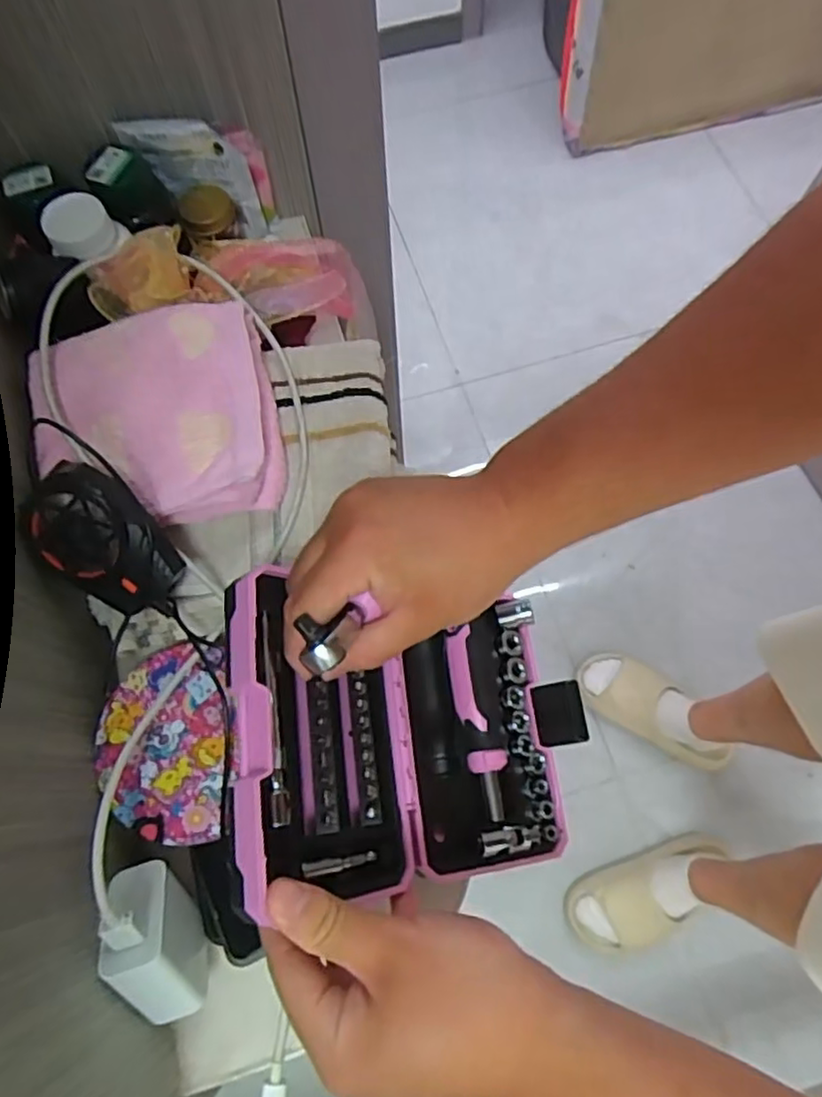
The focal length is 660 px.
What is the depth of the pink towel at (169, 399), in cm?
37.3
